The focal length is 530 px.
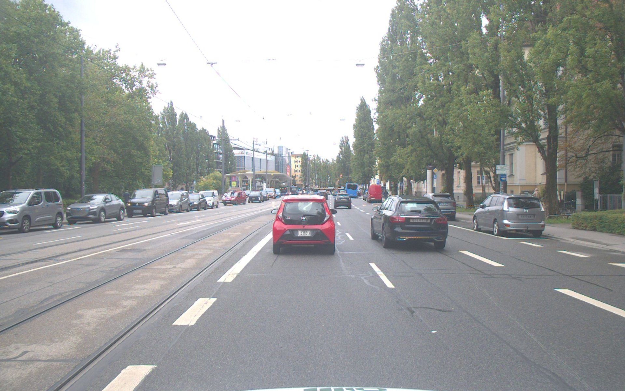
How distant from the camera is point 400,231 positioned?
14.0 m

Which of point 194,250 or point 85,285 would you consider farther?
point 194,250

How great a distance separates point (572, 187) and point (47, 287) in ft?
144

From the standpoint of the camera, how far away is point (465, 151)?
123 ft

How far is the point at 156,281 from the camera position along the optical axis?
359 inches

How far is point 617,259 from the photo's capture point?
43.0ft

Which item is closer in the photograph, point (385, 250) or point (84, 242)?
point (385, 250)

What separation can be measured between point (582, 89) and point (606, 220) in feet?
16.3

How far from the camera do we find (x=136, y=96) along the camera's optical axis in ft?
228

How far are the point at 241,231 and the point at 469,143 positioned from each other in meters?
21.1

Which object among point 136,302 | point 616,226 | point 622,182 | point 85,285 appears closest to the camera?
point 136,302

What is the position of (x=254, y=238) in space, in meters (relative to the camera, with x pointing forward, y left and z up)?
(18.15, 2.20, -1.50)

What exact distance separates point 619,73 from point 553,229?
6496 mm

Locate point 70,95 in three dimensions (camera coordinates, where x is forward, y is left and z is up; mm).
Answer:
(40303, 18973, 7052)

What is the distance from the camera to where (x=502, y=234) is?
20622mm

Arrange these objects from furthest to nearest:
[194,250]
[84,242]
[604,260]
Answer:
[84,242]
[194,250]
[604,260]

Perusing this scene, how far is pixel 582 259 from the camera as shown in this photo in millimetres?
13070

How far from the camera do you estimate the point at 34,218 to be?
22.7 metres

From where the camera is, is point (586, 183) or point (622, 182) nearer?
point (622, 182)

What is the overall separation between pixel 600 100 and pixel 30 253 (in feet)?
64.1

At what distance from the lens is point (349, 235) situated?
19.5 m

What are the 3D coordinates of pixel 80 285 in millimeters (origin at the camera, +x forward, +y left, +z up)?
(8774, 3960, -1486)

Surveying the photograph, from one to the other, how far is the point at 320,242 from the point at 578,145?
3352cm
